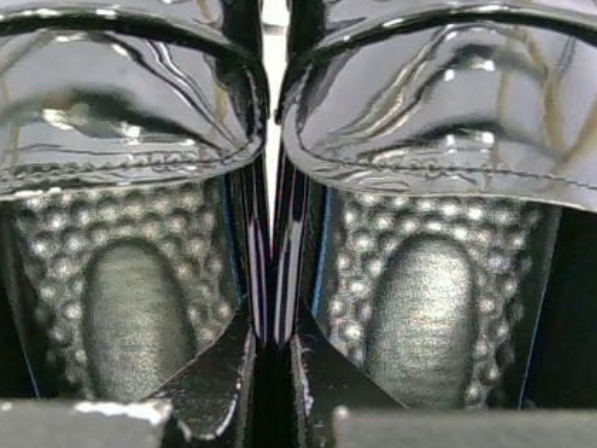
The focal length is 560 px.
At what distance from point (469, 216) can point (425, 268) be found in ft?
0.047

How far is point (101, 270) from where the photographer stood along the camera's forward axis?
11.1 cm

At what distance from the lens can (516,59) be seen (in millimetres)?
95

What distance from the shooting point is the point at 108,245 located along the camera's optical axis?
4.34 inches

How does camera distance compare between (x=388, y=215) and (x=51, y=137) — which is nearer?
(x=51, y=137)

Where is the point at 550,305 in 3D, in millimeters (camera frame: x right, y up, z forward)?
(57, -18, 126)

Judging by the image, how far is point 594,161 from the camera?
92 millimetres

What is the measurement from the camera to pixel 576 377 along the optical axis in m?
0.124

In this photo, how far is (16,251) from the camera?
0.368 feet

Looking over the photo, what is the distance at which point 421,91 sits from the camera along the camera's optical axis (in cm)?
9.6

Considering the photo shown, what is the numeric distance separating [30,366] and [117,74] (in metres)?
0.067

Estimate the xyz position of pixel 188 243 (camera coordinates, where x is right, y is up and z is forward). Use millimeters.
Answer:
(-22, -4, 111)

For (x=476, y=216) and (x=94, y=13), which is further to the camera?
(x=476, y=216)

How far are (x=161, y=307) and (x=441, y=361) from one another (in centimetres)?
5.9

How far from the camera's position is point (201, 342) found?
0.113 m

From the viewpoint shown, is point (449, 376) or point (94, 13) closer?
point (94, 13)

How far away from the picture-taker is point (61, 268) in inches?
4.37

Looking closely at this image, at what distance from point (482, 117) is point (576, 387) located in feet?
0.229

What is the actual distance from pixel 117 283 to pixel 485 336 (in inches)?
3.06

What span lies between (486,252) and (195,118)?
6.7 centimetres

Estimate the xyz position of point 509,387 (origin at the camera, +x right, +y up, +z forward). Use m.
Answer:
(0.047, -0.036, 0.124)
